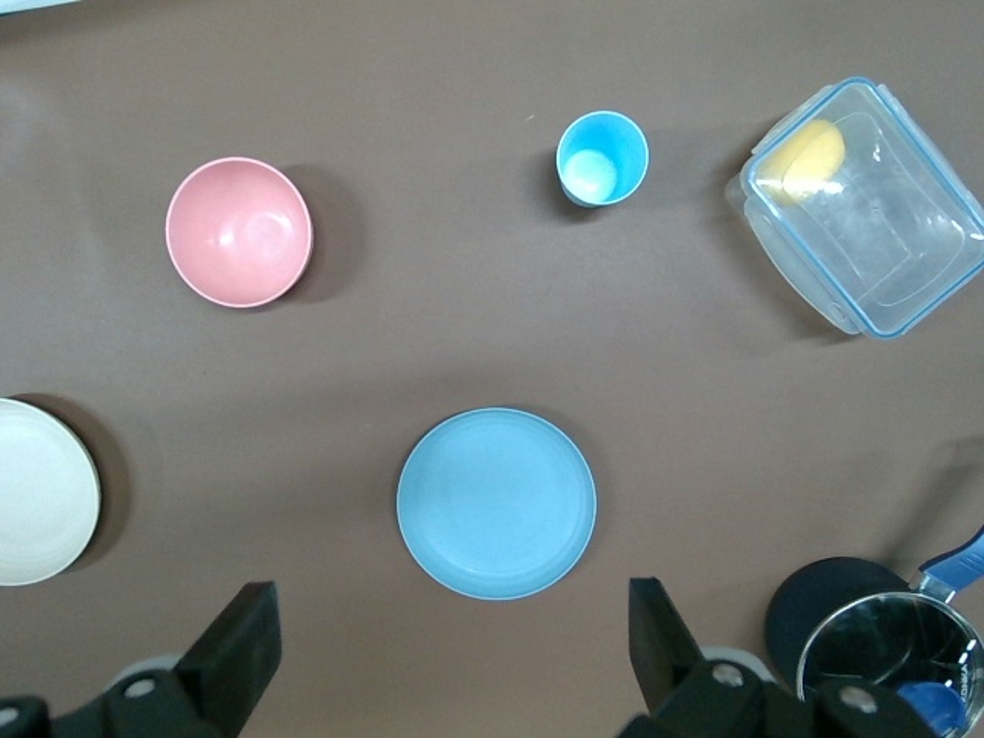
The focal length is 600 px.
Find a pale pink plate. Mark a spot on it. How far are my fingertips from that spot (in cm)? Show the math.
Where the fingertips would meet: at (456, 588), depth ≈ 16.4 cm
Pale pink plate: at (240, 237), depth ≈ 58.7 cm
Forward = object depth - fingertip depth = 58.7 - 16.4 = 42.3 cm
Right of the fingertips ≈ -24.2 cm
Down from the fingertips ≈ -19.3 cm
Straight-line distance = √(forward² + right² + down²) = √(42.3² + (-24.2)² + (-19.3)²) = 52.4 cm
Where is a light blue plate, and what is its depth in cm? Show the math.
Pixel: (497, 506)
Opposite edges: (397, 503), (595, 503)
Size in the image = 595 - 397 = 198 px
Actual size ≈ 20.3 cm
Depth = focal length × actual size / size in the image = 600 × 20.3 / 198 = 61.5 cm
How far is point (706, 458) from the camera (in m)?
0.607
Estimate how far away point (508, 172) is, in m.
0.584
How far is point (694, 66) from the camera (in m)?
0.567
